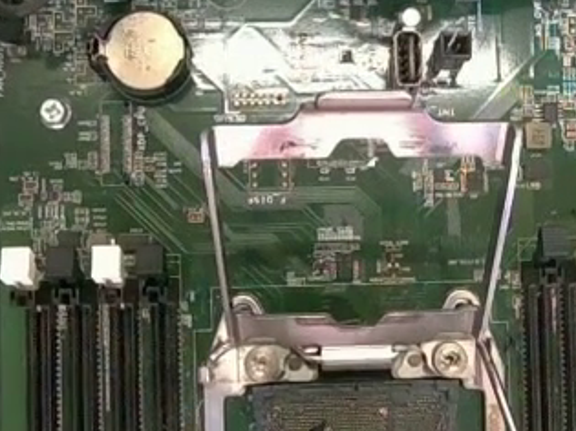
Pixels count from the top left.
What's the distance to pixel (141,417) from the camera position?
The distance between the lens and pixel (141,417) is 0.18m.
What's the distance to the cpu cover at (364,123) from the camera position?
The distance between the lens and the cpu cover at (364,123) is 0.14m.
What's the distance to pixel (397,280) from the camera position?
The distance between the lens and pixel (397,280) is 0.18m.
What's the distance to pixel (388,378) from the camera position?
The distance between the lens and pixel (388,378) is 0.18m.
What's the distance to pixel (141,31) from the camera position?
The distance between the lens and pixel (141,31) is 0.19m.
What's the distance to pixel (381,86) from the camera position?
The distance between the lens and pixel (381,86) is 0.19m.
